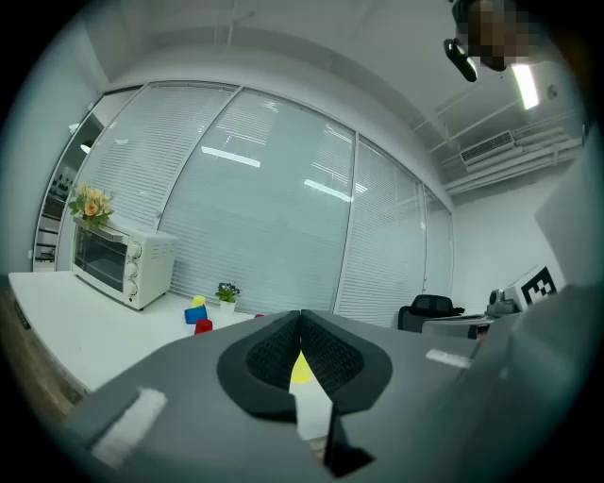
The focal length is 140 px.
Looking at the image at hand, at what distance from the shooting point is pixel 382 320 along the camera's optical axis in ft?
3.15

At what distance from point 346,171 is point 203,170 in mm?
963

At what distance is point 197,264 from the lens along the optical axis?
0.62m

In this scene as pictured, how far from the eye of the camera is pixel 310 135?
92.6 cm

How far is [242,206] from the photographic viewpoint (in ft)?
2.38

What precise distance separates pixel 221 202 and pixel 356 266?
91.1 cm

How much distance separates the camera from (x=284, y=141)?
33.53 inches

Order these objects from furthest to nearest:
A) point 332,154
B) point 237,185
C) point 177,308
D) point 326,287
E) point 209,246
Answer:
point 332,154 → point 326,287 → point 237,185 → point 209,246 → point 177,308

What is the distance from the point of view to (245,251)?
708 millimetres

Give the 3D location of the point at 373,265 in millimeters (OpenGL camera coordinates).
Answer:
(518, -184, -968)

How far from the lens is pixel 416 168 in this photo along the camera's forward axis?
1.39 metres

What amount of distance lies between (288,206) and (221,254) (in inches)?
17.77

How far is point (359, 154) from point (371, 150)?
8.51 inches

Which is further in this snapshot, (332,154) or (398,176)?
(398,176)

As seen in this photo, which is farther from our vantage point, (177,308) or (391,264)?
(391,264)

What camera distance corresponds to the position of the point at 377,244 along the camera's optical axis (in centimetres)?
100.9

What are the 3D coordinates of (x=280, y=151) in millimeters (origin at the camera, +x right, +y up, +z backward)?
(-141, 582, -834)

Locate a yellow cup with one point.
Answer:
(300, 369)
